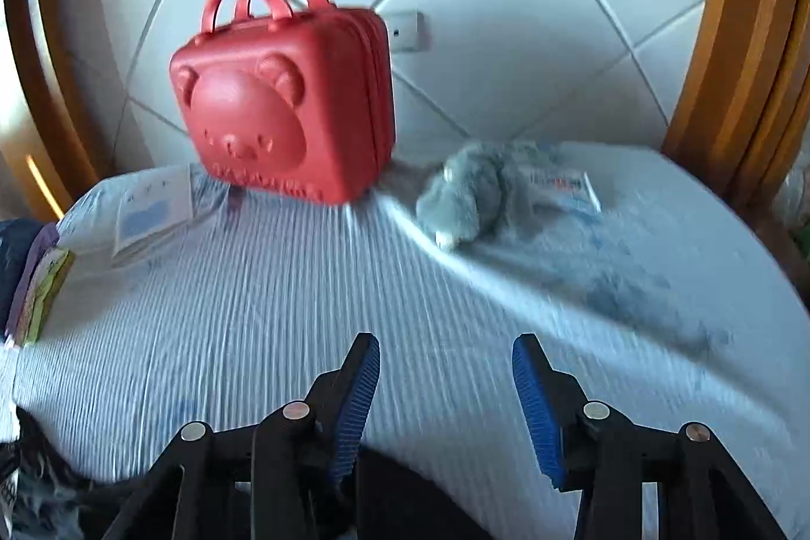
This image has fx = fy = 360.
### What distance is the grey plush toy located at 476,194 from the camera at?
15.5 inches.

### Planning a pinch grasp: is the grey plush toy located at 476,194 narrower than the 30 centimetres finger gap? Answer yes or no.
Yes.

